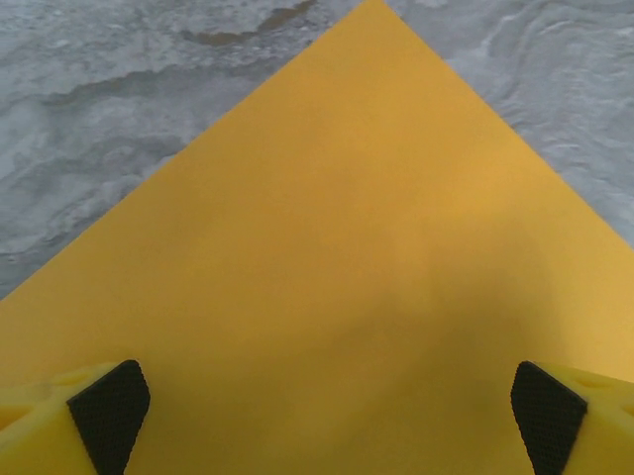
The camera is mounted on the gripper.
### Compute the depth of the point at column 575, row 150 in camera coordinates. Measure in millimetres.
111

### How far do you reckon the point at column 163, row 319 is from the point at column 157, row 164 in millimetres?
41

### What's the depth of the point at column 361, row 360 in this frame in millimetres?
99

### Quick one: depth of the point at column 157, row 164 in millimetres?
103

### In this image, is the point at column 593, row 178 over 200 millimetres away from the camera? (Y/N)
N.

